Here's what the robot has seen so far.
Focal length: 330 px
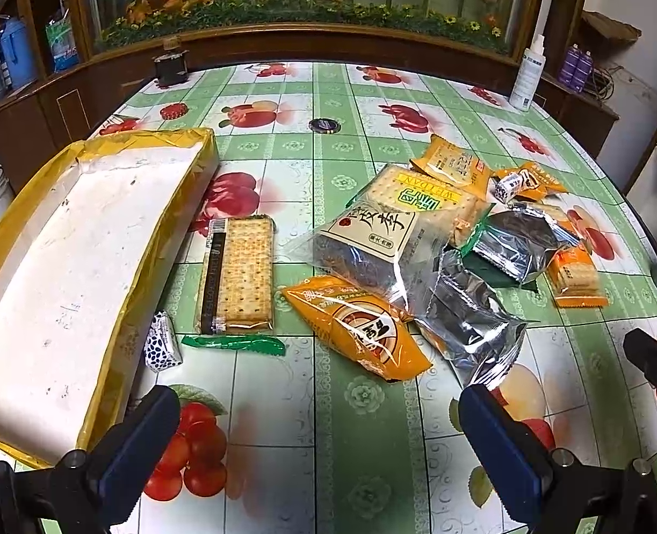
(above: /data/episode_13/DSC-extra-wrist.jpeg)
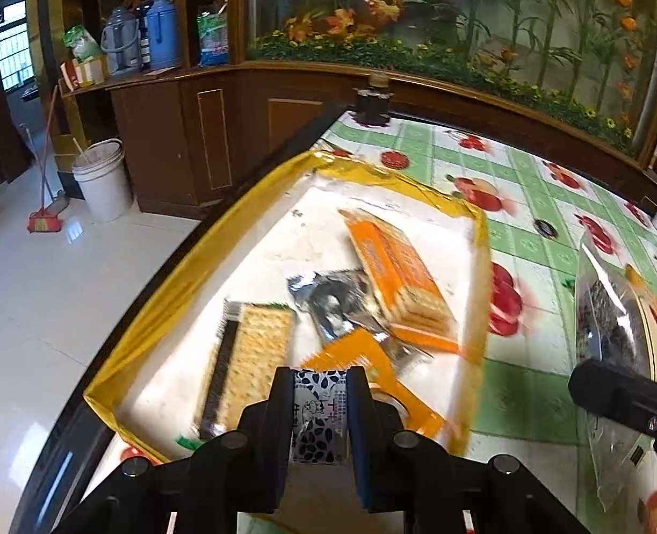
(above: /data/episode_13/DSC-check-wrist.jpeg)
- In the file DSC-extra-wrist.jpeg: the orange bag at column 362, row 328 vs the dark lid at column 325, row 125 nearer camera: The orange bag.
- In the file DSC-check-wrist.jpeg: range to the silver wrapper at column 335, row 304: 8.2 inches.
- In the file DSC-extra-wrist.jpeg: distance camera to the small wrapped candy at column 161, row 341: 6.7 inches.
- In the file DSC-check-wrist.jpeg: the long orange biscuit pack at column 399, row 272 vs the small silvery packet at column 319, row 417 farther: The long orange biscuit pack.
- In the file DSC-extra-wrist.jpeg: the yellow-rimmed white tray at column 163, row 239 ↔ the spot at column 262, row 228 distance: 2.7 inches.
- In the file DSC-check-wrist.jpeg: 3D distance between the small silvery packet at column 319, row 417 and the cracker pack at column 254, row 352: 3.3 inches.
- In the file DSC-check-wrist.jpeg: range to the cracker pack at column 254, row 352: 7.2 inches.
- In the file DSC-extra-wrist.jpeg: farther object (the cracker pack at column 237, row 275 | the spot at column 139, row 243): The spot at column 139, row 243.
